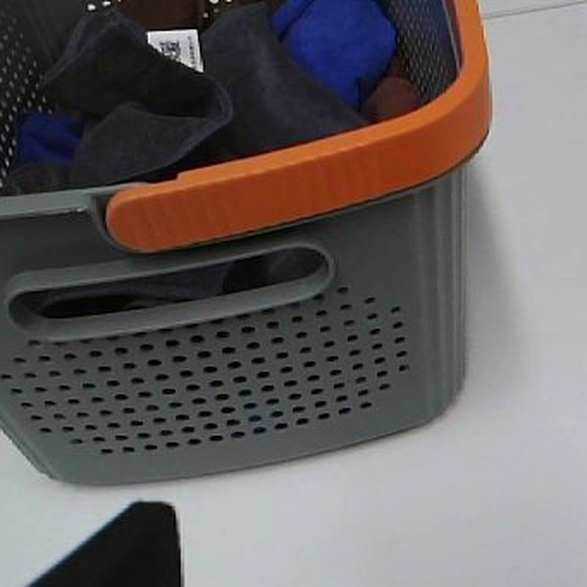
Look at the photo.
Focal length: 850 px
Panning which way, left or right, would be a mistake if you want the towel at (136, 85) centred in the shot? Right
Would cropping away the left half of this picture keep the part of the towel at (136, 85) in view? No
